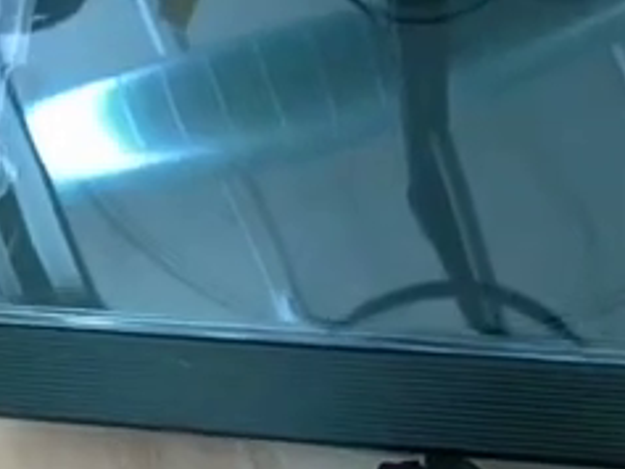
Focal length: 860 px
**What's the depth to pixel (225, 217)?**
About 5.0in.

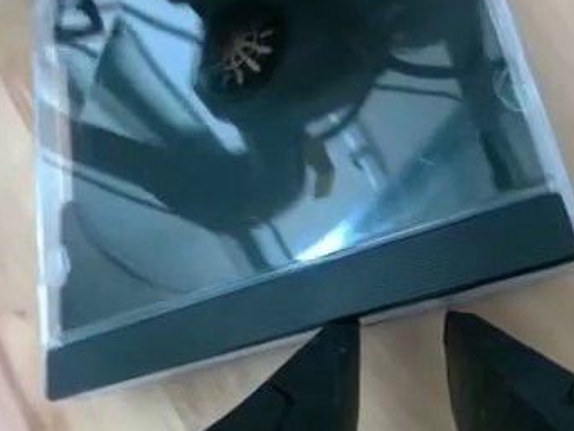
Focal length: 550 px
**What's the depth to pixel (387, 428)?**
About 4.6in.

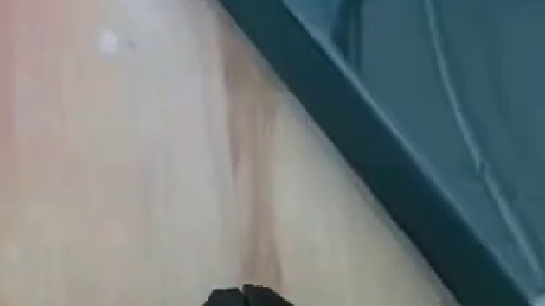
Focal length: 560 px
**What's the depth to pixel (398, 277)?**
About 5.6in.

